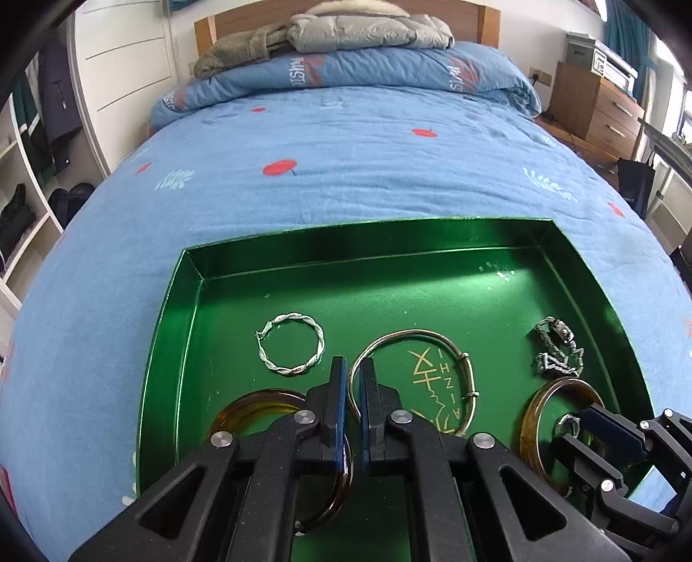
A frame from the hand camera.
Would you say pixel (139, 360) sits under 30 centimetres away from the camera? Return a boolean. True
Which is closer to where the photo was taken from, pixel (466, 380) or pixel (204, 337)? Pixel (466, 380).
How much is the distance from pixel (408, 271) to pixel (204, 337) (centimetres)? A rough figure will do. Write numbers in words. Fifteen centimetres.
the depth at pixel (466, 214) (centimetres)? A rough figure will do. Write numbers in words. Twenty-three centimetres.
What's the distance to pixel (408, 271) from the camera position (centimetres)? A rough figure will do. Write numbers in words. Eighteen centimetres.
